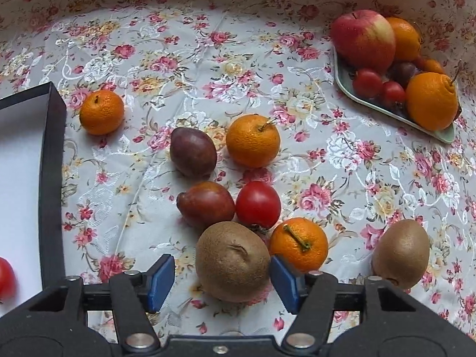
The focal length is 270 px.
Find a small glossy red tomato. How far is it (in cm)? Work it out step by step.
Pixel: (258, 206)
Edge pixels: (236, 200), (281, 207)
Apparent size = √((281 - 236)² + (207 - 200)²) = 46 px
True size ≈ 3.3 cm
Distance from the camera = focal length × true size / apparent size = 270 × 3.3 / 46 = 19.4 cm
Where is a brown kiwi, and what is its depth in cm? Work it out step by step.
Pixel: (232, 259)
Edge pixels: (229, 301), (234, 222)
Apparent size = √((234 - 229)² + (301 - 222)²) = 79 px
True size ≈ 4.6 cm
Distance from the camera = focal length × true size / apparent size = 270 × 4.6 / 79 = 15.7 cm
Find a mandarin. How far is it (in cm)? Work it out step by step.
Pixel: (252, 139)
Edge pixels: (225, 141), (280, 141)
Apparent size = 280 - 225 = 55 px
True size ≈ 4.2 cm
Distance from the camera = focal length × true size / apparent size = 270 × 4.2 / 55 = 20.6 cm
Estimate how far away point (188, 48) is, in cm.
26.8
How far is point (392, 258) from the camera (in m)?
0.175
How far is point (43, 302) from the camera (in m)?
0.073
